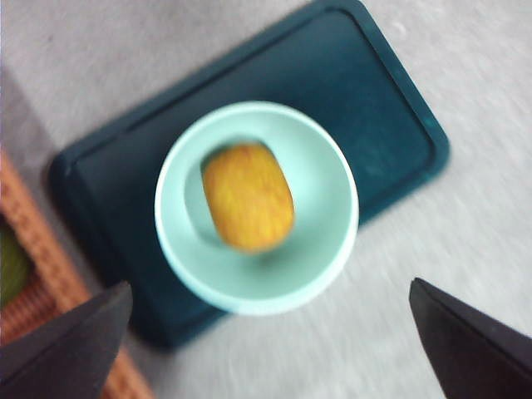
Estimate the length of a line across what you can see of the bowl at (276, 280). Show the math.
Physical span: about 12.3 cm
Edges: (155, 208), (357, 208)
Span in the image = 357 - 155 = 202 px
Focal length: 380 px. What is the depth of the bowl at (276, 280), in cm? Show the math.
Distance = focal length * physical span / span in the image = 380 * 12.3 / 202 = 23.1 cm
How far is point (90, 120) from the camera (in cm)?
28.0
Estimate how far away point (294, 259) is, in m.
0.25
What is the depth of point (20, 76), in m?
0.28
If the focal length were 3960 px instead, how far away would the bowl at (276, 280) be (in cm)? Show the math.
Distance = focal length * physical span / span in the image = 3960 * 12.3 / 202 = 241.1 cm
